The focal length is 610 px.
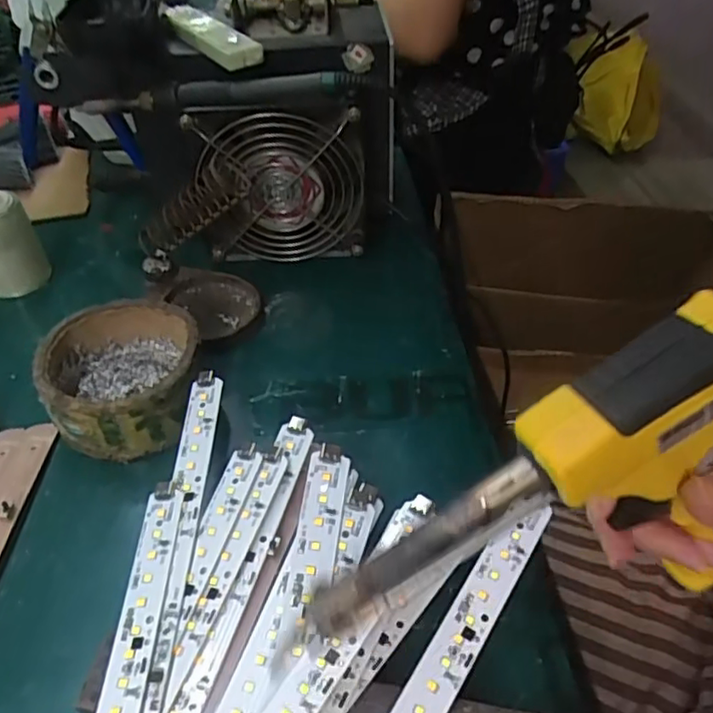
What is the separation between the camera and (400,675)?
24.0cm

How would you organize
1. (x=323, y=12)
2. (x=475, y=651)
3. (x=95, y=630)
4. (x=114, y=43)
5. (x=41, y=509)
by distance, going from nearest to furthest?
(x=475, y=651) < (x=95, y=630) < (x=41, y=509) < (x=114, y=43) < (x=323, y=12)

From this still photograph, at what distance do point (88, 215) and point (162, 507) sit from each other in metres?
0.313

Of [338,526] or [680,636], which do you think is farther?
[680,636]

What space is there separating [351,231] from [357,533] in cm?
24.2

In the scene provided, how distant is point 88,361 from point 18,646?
161 mm

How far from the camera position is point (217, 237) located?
0.435 m

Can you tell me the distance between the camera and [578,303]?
3.070 ft

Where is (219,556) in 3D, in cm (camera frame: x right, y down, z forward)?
(-6.0, 8.6, 26.5)

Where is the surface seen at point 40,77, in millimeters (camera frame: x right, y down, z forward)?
(-201, -178, 390)

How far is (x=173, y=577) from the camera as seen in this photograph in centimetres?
25.8

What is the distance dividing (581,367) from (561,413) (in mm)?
489

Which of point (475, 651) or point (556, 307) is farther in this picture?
point (556, 307)

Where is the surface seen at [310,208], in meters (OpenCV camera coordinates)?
(-0.032, -0.102, 0.421)

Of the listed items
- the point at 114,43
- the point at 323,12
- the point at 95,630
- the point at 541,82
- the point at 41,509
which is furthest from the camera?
the point at 541,82

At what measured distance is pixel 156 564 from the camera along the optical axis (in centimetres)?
26.2

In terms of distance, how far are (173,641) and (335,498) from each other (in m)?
0.085

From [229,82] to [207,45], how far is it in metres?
0.029

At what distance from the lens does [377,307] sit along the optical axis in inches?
19.68

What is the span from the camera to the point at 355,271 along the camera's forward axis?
0.468 m

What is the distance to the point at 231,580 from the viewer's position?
0.258 meters

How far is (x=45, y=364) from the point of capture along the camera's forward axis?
32.5cm

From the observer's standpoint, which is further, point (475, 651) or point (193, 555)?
point (193, 555)
